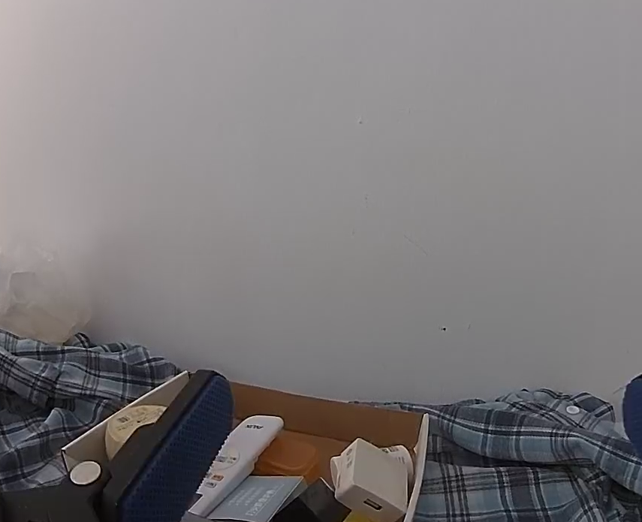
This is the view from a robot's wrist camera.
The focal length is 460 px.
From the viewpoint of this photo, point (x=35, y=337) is 0.471 m away.
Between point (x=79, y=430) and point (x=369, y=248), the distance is 0.348 m.
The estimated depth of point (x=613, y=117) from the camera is 0.387 m.
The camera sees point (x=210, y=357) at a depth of 0.522 m.
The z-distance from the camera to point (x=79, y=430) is 0.381 m.
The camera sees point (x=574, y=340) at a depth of 0.427 m.
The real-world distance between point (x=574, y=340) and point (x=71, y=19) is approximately 0.763 m.
